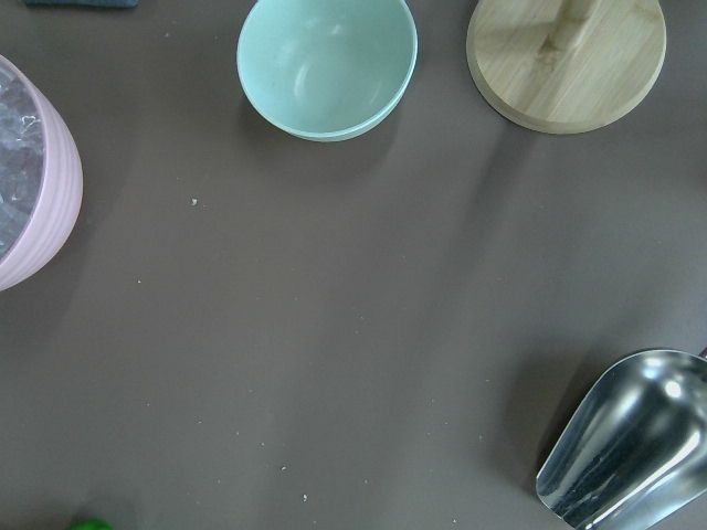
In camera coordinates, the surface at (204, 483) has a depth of 403 millimeters.
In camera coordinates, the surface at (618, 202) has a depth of 388 millimeters.
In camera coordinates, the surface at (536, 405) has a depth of 378 millimeters.
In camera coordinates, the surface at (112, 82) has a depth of 458 millimeters.
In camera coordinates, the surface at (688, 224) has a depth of 379 millimeters.
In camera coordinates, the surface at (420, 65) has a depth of 422 millimeters.
